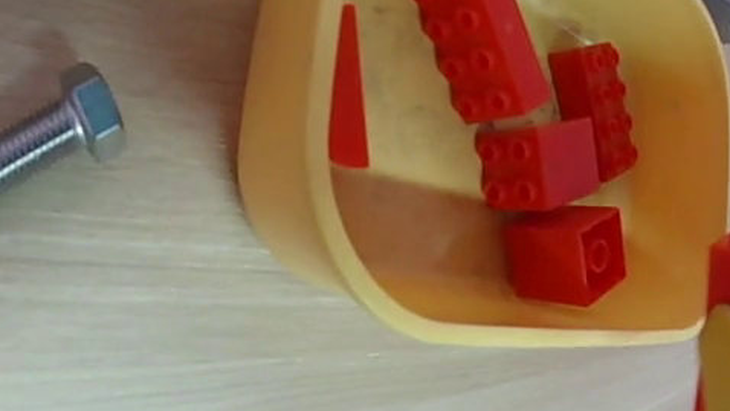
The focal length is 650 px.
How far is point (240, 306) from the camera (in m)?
0.197
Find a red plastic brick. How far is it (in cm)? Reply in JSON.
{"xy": [562, 252], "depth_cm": 24.3}
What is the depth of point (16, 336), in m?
0.151
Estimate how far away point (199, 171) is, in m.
0.187
